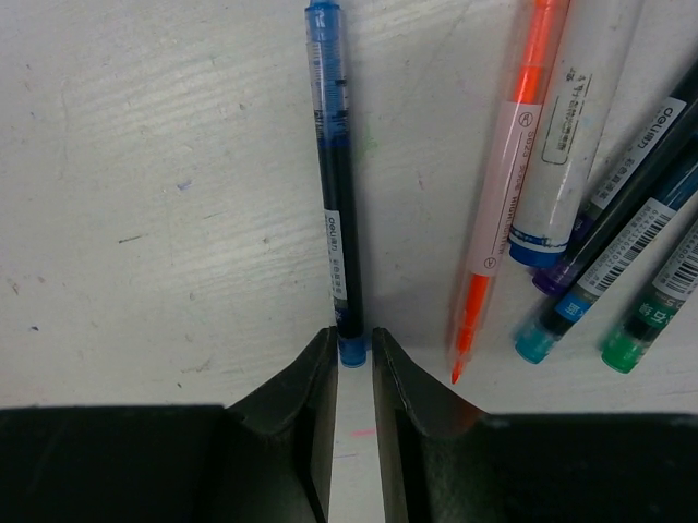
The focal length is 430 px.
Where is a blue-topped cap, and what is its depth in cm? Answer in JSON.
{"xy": [534, 258], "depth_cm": 11.6}
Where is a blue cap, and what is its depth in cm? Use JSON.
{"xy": [352, 349], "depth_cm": 14.6}
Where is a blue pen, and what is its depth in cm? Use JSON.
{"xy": [539, 337], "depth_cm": 13.4}
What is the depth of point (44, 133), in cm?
13.9
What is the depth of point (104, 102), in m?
0.131
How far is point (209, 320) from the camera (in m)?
0.161
